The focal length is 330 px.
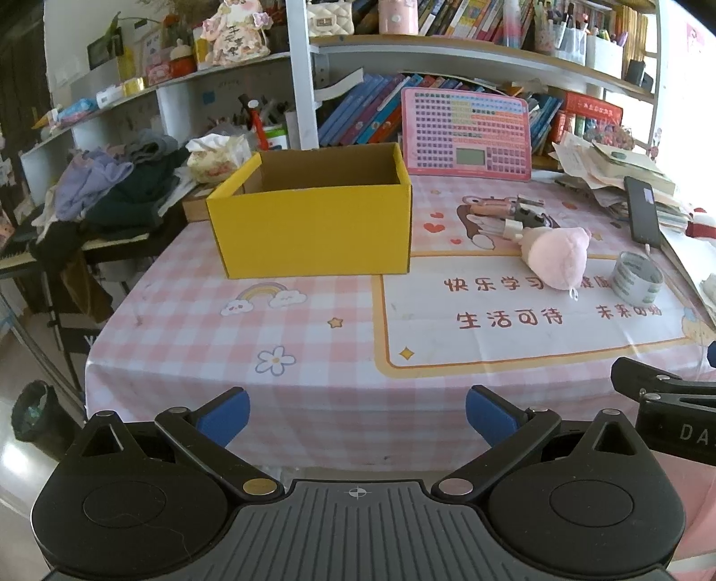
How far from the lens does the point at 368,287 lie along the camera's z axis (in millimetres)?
397

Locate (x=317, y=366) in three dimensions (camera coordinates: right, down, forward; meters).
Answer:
(-0.040, 0.054, 0.310)

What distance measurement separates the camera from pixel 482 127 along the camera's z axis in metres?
0.66

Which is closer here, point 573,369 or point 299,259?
point 573,369

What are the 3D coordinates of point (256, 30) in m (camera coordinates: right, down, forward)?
(-0.225, -0.609, 0.514)

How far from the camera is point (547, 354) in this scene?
0.30m

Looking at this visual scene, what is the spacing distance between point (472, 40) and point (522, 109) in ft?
0.69

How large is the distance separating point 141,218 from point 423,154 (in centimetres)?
60.9

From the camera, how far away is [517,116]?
0.64 meters

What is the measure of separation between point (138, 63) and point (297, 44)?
0.68 m

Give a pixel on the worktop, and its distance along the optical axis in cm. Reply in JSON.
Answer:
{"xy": [313, 340], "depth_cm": 33.6}

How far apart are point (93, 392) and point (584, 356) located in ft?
1.96

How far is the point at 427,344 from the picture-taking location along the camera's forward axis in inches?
12.84

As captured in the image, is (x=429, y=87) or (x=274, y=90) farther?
(x=274, y=90)

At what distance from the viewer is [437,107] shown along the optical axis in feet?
2.14

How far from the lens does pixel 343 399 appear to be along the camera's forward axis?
0.30 meters

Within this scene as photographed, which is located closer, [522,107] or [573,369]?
[573,369]

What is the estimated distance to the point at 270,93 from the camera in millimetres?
842
